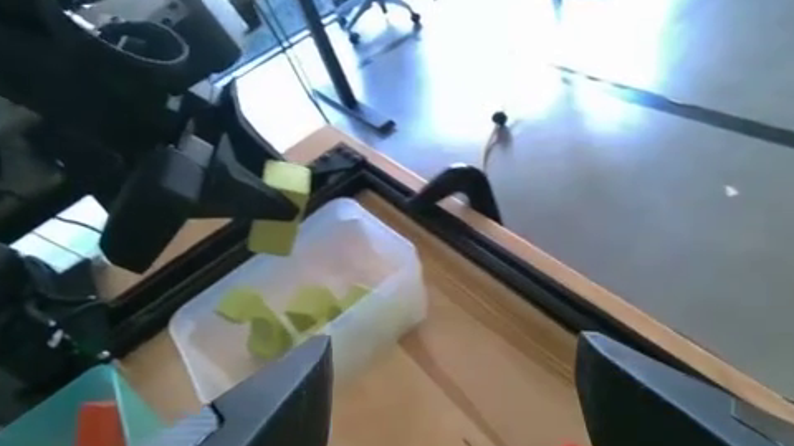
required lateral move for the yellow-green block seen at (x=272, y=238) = left
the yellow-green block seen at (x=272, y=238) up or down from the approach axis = down
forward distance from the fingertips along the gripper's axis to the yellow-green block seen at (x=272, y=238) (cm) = 26.3
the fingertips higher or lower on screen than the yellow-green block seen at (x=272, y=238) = lower
